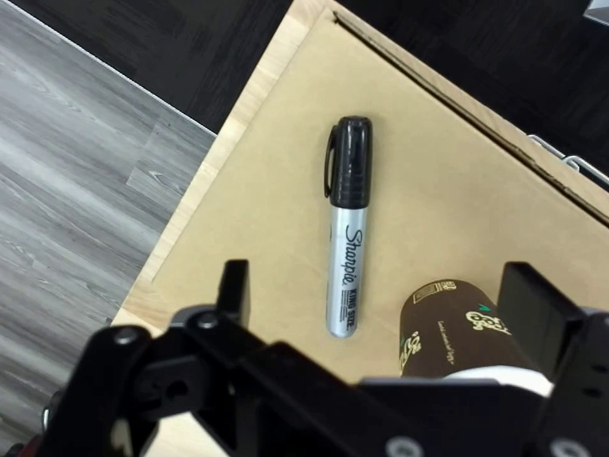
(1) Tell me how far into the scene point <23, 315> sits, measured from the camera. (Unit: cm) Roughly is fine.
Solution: Around 155cm.
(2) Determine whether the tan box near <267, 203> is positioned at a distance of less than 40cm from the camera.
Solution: yes
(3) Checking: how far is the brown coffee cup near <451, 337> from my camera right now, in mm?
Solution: Depth: 232mm.
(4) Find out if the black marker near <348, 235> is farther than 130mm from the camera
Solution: yes
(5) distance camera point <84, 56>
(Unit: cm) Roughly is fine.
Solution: 120cm or so.
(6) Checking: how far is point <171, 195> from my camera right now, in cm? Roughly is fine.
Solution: Somewhere near 134cm.
